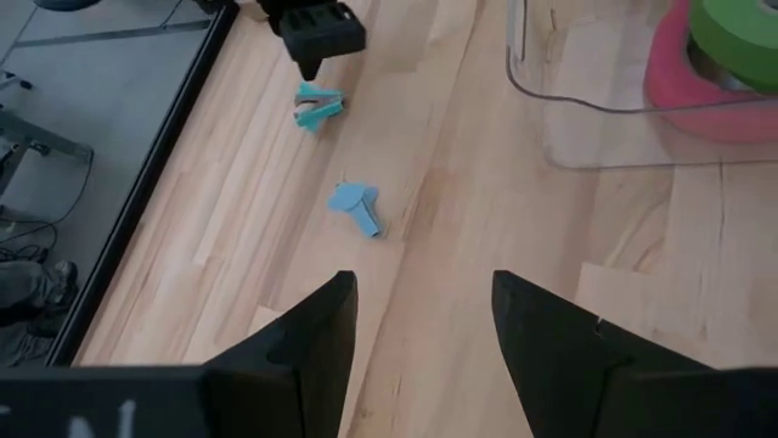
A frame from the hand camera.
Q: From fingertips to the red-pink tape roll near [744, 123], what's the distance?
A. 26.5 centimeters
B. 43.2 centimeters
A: A
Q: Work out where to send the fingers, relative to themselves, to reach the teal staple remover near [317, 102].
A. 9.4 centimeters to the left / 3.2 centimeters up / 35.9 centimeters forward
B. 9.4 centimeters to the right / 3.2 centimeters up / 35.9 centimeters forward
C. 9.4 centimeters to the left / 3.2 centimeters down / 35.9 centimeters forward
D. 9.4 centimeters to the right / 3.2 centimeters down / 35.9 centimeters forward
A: A
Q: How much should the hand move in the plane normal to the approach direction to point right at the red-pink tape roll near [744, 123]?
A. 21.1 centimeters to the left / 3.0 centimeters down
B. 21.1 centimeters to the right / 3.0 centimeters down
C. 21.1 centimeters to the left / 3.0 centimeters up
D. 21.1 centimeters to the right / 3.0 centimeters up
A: D
